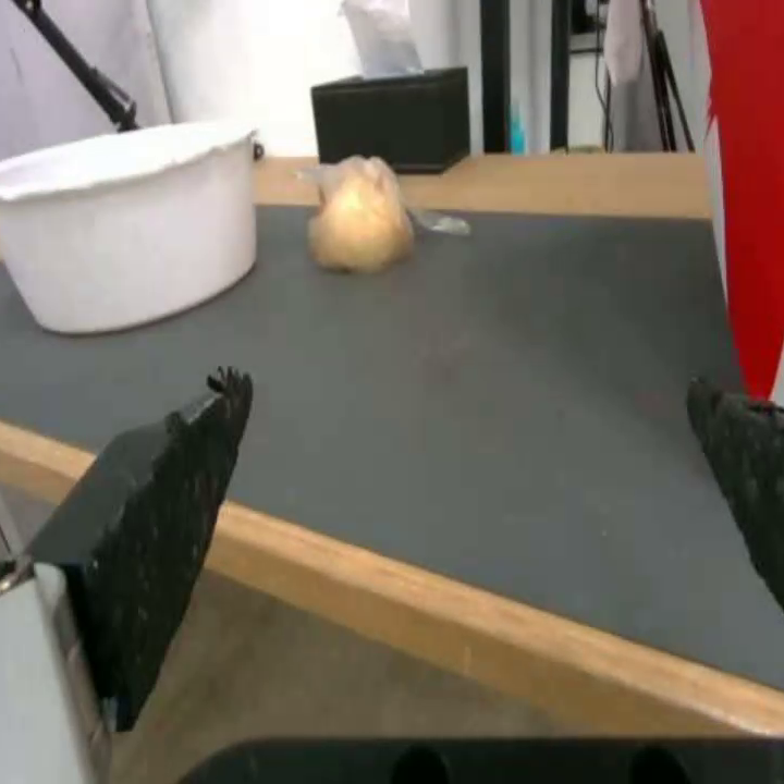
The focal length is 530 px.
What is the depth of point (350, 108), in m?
0.755
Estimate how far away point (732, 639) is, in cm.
17.7
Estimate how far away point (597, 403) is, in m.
0.284
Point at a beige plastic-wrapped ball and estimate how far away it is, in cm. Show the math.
Pixel: (362, 232)
Edges: (318, 214), (406, 214)
Span in the image = 406 − 318 = 88 px
True span ≈ 7.7 cm
Depth = focal length × true span / span in the image = 530 × 7.7 / 88 = 46.4 cm
